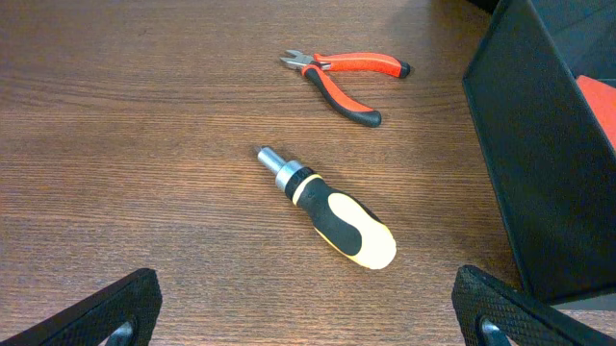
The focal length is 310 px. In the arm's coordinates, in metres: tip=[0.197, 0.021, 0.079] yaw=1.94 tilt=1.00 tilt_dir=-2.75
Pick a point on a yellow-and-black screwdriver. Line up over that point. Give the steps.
Yellow-and-black screwdriver: at (349, 227)
Going straight down, the gripper lands at: (312, 320)
Gap right in the picture: about 0.021 m
Gap up in the picture: about 0.044 m
Picture right, in the arm's axes = (cos(yaw), sin(yaw)) = (cos(1.94), sin(1.94)) = (-0.361, 0.933)
Picture up, in the arm's axes = (-sin(yaw), cos(yaw)) = (-0.933, -0.361)
Move = gap right * picture right + gap up * picture up = 0.021 * (-0.361, 0.933) + 0.044 * (-0.933, -0.361) = (-0.049, 0.004) m
Goal = tip + move = (0.197, 0.021) + (-0.049, 0.004) = (0.148, 0.025) m
Distance to move = sqrt((-0.049)^2 + 0.004^2) = 0.049 m
Already lined up (within 0.02 m)? 0.049 >= 0.02, so no
